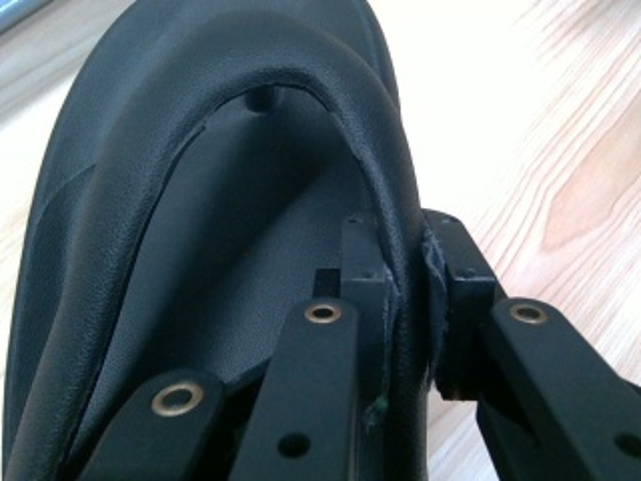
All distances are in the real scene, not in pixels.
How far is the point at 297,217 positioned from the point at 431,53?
11.4cm

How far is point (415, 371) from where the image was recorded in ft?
0.277

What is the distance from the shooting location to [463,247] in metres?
0.085

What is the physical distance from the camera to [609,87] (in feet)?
0.628

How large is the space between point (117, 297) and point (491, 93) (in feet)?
0.575

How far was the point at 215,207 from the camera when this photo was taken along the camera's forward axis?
0.143 metres

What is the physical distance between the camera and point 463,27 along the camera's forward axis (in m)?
0.203

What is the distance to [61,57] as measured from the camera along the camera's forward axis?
0.201 meters

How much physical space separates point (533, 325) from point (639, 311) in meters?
0.131

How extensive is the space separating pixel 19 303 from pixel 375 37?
15.2 cm

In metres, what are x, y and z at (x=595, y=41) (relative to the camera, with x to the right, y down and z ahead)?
(0.133, -0.097, 0.199)

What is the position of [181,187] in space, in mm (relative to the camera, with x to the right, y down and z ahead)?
(-43, -17, 140)

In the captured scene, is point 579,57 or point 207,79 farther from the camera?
point 579,57

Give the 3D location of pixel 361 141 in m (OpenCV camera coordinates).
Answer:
(0.008, -0.019, 0.083)

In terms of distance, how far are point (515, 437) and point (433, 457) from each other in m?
0.094

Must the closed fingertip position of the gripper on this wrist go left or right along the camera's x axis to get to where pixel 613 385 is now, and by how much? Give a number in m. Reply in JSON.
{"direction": "right", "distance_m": 0.020}

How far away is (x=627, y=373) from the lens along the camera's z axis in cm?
15.4

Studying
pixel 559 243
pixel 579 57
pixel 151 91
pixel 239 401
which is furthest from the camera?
pixel 579 57

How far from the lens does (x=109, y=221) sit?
8.6 centimetres

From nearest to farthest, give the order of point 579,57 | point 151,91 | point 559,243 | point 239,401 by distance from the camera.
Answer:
1. point 239,401
2. point 151,91
3. point 559,243
4. point 579,57

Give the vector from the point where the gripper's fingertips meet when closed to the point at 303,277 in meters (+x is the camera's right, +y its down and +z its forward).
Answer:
(-0.024, 0.004, 0.022)

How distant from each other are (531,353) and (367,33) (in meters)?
0.131

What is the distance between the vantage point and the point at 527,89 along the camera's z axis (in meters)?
0.192

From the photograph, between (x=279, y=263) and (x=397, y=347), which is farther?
(x=279, y=263)

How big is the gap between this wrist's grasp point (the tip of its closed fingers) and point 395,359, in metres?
0.033

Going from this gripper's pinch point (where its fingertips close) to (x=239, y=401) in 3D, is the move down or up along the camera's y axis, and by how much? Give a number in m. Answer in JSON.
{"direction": "down", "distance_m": 0.017}

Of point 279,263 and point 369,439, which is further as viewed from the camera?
point 279,263
